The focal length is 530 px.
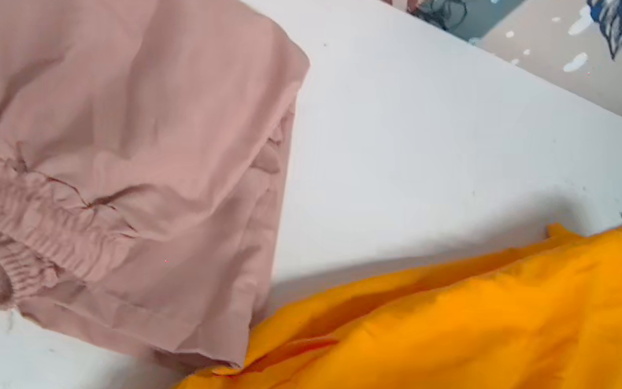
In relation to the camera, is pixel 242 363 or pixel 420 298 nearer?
pixel 242 363

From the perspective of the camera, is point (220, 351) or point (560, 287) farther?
point (560, 287)

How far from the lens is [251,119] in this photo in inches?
15.45

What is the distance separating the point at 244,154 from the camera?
0.38m

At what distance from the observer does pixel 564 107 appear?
686 mm

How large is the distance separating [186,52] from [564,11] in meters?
0.44

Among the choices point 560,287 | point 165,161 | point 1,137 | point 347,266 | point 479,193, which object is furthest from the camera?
point 479,193

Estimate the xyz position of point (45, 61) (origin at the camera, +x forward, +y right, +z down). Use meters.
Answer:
(0.306, -0.170, -0.080)

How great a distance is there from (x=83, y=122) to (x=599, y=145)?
593 mm

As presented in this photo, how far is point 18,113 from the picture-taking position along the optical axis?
11.41 inches

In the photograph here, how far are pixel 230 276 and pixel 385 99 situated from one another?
24.6 centimetres

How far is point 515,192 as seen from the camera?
0.59 meters

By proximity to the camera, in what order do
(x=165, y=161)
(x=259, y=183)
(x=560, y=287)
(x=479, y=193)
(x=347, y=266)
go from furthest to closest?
(x=479, y=193)
(x=560, y=287)
(x=347, y=266)
(x=259, y=183)
(x=165, y=161)

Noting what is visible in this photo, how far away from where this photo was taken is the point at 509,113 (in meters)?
0.63

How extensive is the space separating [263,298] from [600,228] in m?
0.41

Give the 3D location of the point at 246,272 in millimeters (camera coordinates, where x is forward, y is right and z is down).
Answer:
(371, -48, 49)

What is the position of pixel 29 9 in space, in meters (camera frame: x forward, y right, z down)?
(0.304, -0.182, -0.112)

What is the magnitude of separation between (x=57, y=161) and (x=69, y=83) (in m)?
0.05

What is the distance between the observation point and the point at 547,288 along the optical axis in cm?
50.4

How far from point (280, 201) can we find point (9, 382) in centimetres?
21.9

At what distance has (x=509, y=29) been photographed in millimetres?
642

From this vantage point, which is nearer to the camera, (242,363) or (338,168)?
(242,363)

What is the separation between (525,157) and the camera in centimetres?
61.9
